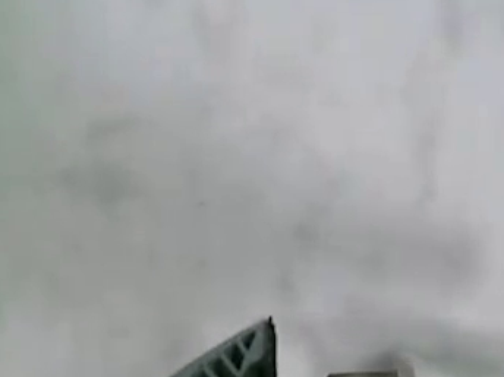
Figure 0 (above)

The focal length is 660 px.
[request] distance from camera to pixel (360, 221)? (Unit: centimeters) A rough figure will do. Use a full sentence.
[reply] Along the camera's viewing axis, pixel (360, 221) is 14 centimetres out.
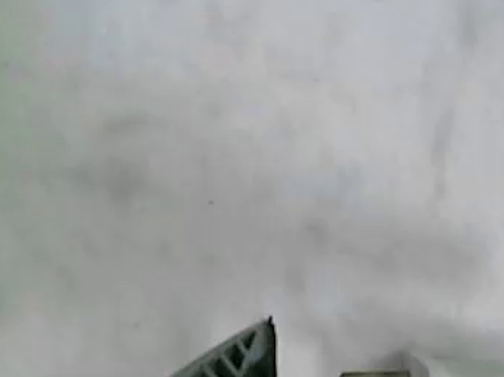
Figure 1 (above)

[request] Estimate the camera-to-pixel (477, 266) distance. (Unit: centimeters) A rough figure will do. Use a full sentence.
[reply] The z-distance from the camera to pixel (477, 266) is 14 centimetres.
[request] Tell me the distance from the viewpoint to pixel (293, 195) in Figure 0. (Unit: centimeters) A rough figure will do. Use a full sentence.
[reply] Relative to the camera, pixel (293, 195) in Figure 0 sits at a depth of 14 centimetres.
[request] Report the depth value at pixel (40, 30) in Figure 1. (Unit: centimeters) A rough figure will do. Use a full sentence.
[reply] The range from the camera to pixel (40, 30) in Figure 1 is 15 centimetres.
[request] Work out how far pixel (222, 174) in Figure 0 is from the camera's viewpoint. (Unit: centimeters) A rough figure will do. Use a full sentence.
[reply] Looking through the camera, pixel (222, 174) in Figure 0 is about 15 centimetres away.
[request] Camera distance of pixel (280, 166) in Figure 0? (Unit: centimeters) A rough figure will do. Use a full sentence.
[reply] The estimated depth of pixel (280, 166) in Figure 0 from the camera is 14 centimetres.
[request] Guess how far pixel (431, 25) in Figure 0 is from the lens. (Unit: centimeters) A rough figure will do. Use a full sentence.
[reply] Pixel (431, 25) in Figure 0 is at a depth of 14 centimetres.
